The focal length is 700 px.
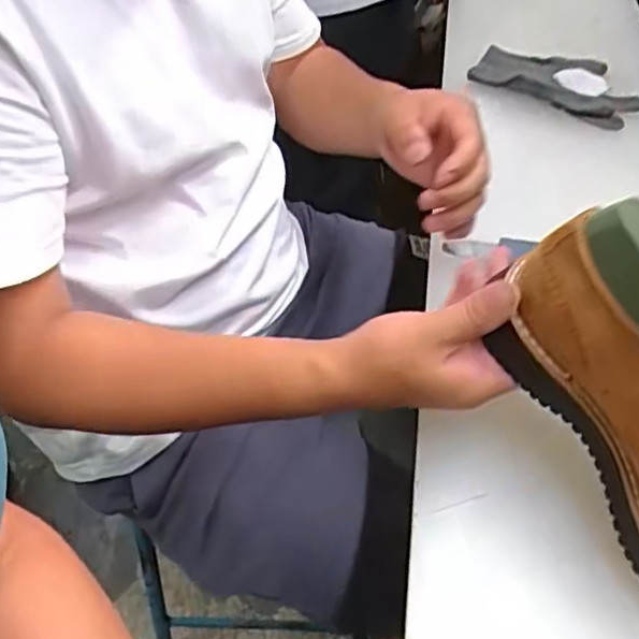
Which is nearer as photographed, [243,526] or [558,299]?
[558,299]

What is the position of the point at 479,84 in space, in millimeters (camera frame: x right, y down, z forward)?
(178, -262, 775)

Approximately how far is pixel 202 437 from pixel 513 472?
0.956 ft

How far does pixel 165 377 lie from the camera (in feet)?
1.502

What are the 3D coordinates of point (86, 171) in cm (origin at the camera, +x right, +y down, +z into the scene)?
(-16.4, -10.5, 48.6)

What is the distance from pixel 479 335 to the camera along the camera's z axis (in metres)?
0.418

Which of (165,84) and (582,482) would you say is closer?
(582,482)

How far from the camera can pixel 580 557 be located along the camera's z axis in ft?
1.339

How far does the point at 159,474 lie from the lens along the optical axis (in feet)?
2.059

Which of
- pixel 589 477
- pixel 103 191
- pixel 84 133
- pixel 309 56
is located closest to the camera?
pixel 589 477

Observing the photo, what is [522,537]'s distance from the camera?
0.421 meters

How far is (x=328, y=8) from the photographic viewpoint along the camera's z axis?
0.904m

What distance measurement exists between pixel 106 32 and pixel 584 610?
48.7cm

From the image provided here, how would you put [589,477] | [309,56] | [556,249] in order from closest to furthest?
[556,249], [589,477], [309,56]

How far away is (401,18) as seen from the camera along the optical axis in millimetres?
1057

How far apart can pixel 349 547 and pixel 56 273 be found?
32.3 cm

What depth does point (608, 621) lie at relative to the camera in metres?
0.394

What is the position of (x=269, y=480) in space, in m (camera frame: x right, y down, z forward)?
(-0.043, 0.136, 0.591)

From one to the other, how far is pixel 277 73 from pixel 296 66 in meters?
0.024

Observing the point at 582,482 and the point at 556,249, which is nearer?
the point at 556,249

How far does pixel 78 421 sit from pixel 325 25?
0.682 m

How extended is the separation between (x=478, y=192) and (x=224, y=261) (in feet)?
0.718

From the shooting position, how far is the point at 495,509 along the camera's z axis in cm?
43.2
